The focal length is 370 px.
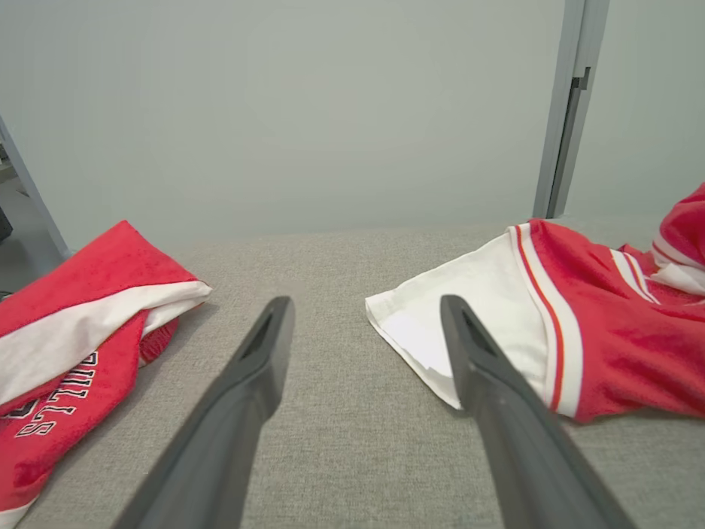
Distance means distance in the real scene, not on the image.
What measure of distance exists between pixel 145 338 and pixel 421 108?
0.51 meters

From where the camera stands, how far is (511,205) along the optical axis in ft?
2.18

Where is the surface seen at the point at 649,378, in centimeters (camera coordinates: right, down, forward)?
(15.1, 5.9, 17.8)

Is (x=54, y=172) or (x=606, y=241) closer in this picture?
(x=606, y=241)

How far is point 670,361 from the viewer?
0.18 meters

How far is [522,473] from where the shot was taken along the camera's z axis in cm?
6.0

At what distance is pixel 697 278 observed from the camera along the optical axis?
221mm

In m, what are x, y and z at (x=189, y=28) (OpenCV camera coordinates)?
(-0.237, -0.341, 0.528)

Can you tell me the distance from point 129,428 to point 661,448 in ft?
0.96

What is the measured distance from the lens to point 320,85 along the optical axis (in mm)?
570

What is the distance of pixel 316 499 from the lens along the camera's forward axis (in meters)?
0.18

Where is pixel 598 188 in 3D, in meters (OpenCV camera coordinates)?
(0.451, -0.140, 0.645)

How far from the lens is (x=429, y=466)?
0.18 meters

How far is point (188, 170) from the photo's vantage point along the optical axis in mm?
650

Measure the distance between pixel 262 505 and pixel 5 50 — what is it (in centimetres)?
74.2

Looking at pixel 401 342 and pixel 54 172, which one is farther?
pixel 54 172

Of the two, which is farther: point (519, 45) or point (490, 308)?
point (519, 45)

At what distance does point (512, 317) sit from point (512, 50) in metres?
0.49

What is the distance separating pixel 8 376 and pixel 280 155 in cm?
48.8

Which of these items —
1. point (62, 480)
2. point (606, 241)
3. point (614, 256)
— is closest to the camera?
point (62, 480)

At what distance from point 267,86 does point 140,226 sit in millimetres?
365

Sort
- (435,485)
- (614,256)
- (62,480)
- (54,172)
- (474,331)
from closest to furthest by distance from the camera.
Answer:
1. (474,331)
2. (435,485)
3. (62,480)
4. (614,256)
5. (54,172)

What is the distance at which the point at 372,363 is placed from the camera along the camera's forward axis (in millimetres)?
244
